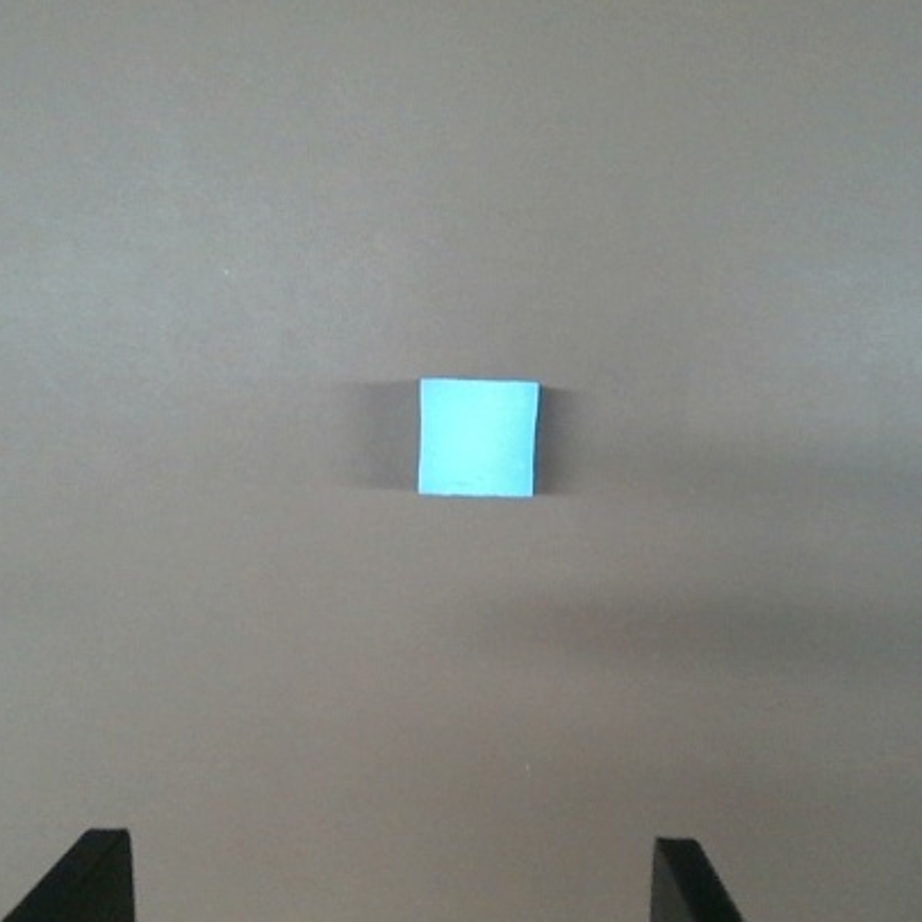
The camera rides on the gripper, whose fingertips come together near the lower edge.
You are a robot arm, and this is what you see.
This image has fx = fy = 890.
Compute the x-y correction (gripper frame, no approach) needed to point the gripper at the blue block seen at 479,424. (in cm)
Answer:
2.5 centimetres to the right, then 10.3 centimetres up
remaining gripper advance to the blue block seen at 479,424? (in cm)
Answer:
29.6 centimetres
